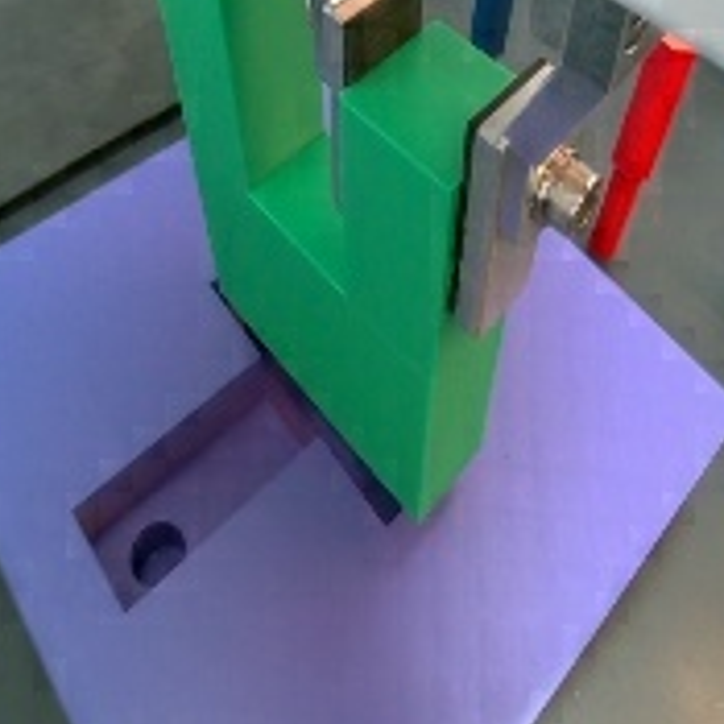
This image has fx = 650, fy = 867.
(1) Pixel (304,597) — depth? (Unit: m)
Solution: It's about 0.201 m away.
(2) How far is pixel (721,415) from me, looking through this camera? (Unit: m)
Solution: It's about 0.241 m away.
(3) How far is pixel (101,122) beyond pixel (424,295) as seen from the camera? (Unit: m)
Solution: Looks like 0.221 m.
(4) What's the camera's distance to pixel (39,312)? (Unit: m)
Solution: 0.247 m from the camera.
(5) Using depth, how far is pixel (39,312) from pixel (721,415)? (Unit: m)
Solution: Looks like 0.260 m.
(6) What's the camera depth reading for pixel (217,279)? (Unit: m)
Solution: 0.260 m, roughly.
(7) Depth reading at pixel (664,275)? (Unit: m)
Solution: I'd estimate 0.352 m.
